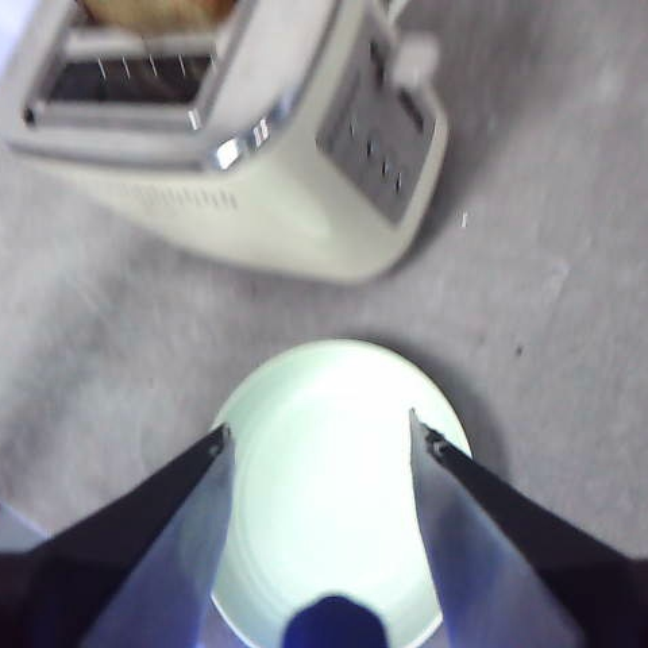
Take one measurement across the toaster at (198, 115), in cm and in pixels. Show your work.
Real size ≈ 28.8 cm
Opposite edges: (15, 86), (443, 154)
Size in the image = √((443 − 15)² + (154 − 86)²) = 433 px
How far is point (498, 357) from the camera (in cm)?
37.9
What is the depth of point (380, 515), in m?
0.382
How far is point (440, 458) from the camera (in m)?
0.111
